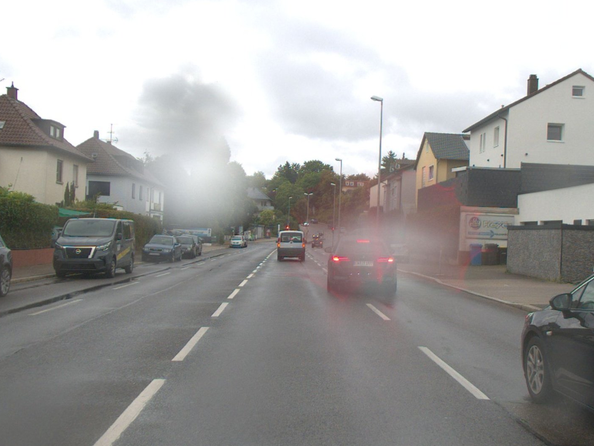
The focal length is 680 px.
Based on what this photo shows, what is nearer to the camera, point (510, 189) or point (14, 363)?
point (14, 363)

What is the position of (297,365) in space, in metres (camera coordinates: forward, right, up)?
(8.06, 0.00, -1.61)

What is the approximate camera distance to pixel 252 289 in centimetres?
1936

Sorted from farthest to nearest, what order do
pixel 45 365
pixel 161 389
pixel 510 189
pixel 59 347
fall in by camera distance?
pixel 510 189 → pixel 59 347 → pixel 45 365 → pixel 161 389

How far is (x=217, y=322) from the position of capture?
39.0ft

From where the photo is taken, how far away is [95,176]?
6652 cm

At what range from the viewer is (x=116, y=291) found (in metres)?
18.0

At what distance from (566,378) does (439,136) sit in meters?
65.4

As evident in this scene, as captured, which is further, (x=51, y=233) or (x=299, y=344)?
(x=51, y=233)

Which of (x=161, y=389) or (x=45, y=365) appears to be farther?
(x=45, y=365)

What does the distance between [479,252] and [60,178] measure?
29627mm

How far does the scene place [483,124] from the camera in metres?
48.7

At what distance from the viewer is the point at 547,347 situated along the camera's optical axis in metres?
6.32

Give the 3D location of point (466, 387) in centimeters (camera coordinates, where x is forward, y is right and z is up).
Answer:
(707, 176, -163)

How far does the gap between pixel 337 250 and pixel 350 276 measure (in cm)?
73

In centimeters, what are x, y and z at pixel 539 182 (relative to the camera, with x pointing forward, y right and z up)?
(3566, 1274, 204)

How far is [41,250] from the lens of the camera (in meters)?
27.9

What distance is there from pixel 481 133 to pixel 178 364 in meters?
44.7

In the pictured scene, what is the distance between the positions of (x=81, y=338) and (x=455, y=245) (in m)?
28.5

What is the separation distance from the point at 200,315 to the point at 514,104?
35.3 metres

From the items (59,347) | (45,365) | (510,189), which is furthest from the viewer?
(510,189)

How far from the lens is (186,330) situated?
36.1 feet

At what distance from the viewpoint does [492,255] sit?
3512 cm
